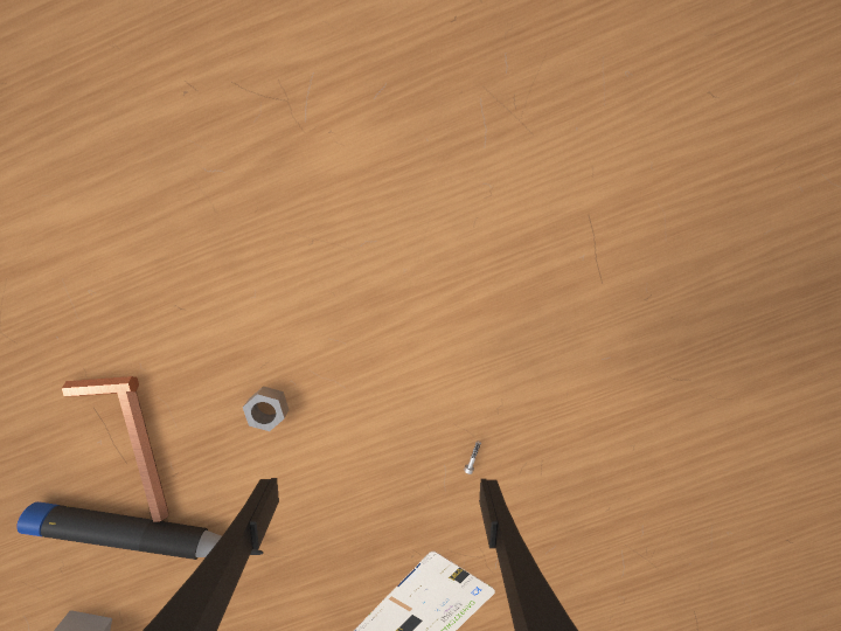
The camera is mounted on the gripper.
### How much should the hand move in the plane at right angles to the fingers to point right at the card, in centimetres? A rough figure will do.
right 2, then down 15

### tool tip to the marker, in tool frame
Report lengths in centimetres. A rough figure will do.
left 15, then down 8, then forward 7

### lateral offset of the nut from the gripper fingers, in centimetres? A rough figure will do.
left 7

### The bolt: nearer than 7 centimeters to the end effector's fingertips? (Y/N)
N

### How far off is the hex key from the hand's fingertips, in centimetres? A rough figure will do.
15

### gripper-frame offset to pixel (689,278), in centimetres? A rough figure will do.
right 16, then up 6, then forward 9

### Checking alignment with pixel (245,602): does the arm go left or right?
left

